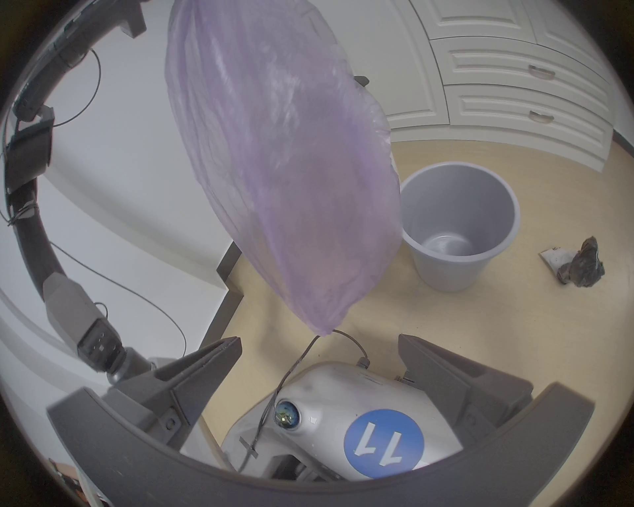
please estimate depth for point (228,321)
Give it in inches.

Roughly 32 inches.

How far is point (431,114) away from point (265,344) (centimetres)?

Estimated: 119 centimetres.

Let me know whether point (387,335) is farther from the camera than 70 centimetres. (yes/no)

no

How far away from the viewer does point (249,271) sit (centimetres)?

92 centimetres from the camera.

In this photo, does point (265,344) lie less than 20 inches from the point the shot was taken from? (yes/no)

no

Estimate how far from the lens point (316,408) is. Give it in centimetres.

I'd estimate 18 centimetres.

